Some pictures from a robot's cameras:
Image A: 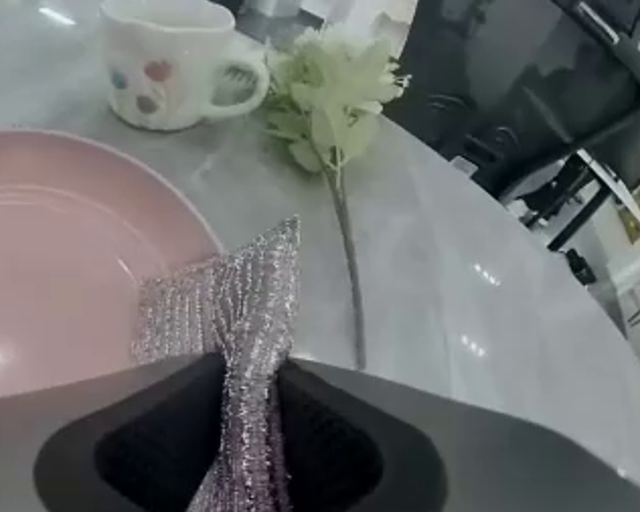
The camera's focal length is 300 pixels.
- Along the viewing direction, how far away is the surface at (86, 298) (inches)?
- about 4.9in
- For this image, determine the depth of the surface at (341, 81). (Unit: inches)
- about 9.3in
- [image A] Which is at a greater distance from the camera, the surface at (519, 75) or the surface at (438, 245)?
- the surface at (519, 75)
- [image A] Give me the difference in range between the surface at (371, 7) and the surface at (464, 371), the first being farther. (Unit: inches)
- about 93.5in
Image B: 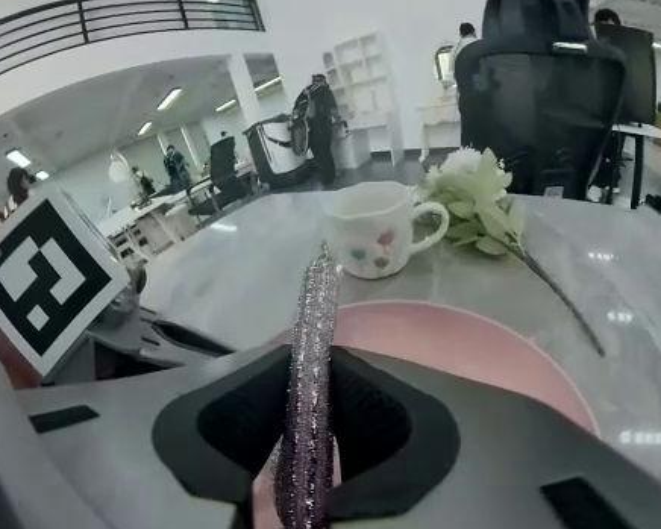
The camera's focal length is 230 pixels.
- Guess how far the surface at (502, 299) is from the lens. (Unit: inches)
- about 7.8in
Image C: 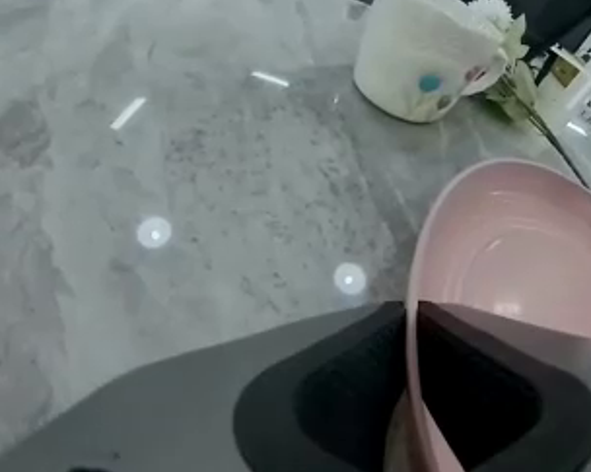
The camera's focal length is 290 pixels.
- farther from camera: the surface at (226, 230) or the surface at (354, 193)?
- the surface at (354, 193)
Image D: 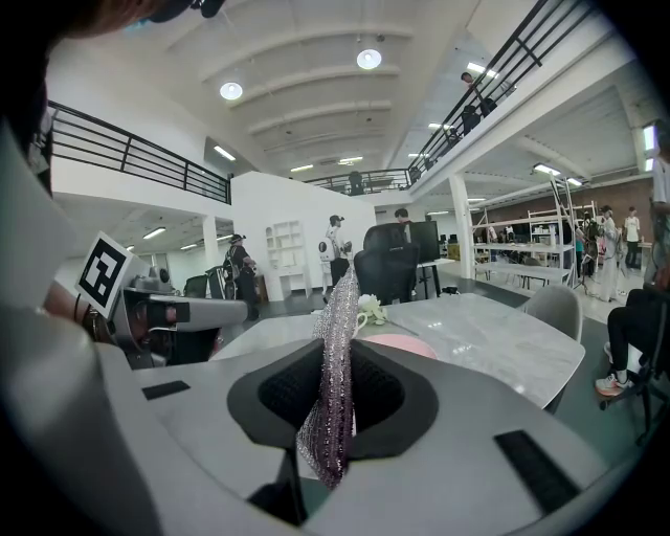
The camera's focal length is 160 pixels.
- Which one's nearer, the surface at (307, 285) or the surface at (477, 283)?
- the surface at (477, 283)
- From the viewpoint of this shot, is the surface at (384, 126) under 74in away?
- no
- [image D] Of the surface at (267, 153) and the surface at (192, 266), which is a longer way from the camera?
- the surface at (267, 153)
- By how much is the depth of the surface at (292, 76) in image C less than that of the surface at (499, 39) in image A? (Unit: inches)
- 9.1in
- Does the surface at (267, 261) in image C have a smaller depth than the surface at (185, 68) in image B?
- yes
